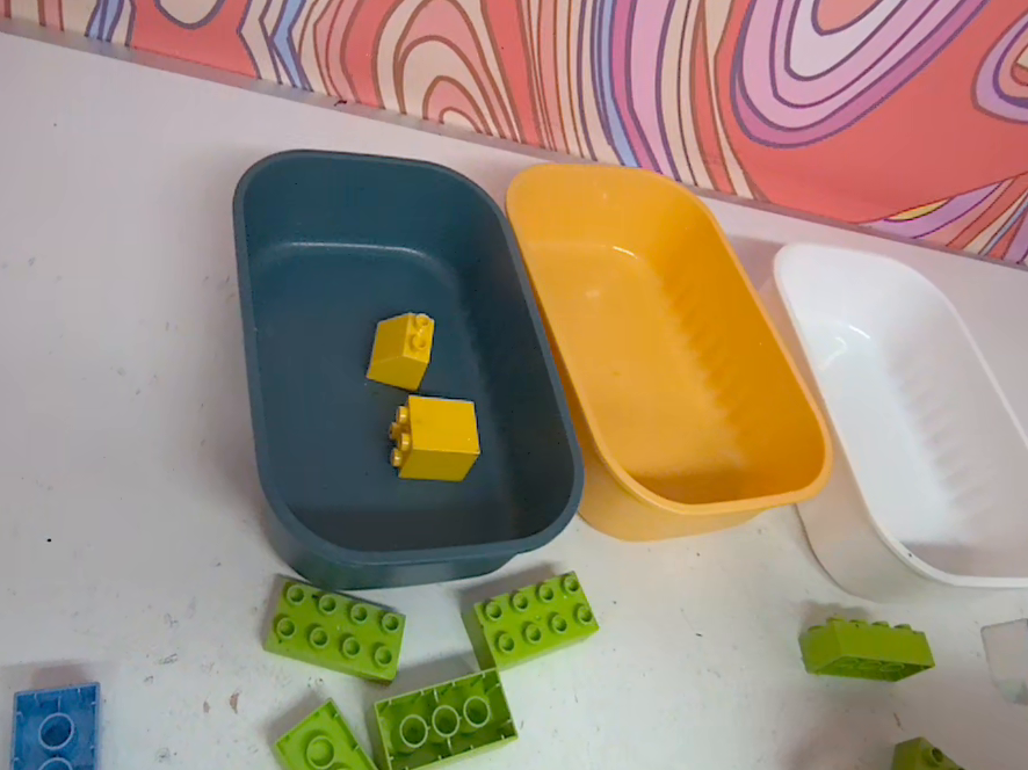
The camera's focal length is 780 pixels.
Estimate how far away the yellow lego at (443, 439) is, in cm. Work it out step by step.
Physical span ≈ 4.9 cm
Edges: (388, 435), (478, 442)
Span in pixels = sqrt((478 - 388)^2 + (442 - 435)^2) = 90 px
Distance from the camera = focal length * physical span / span in pixels = 780 * 4.9 / 90 = 42.5 cm
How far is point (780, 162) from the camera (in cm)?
70.1
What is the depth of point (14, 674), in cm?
33.5
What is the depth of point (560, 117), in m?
0.652
